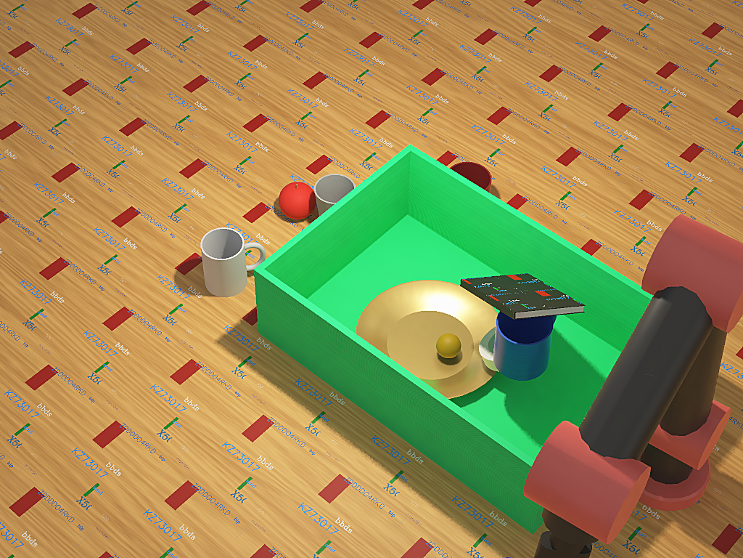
Checking: how far is the plate @ [419, 326] from my camera right now?
A. 8.3 meters
B. 4.5 meters
C. 2.4 meters
C
Checking: how far is the book @ [522, 296] from my camera right now?
A. 2.2 meters
B. 1.0 meters
A
Checking: how far is the mug @ [519, 354] from my camera right now?
A. 0.5 meters
B. 1.0 meters
C. 2.2 meters
C
Checking: how far is the surface at [350, 204] from my camera right now?
A. 5.2 meters
B. 2.4 meters
C. 1.1 meters
D. 11.2 meters
B
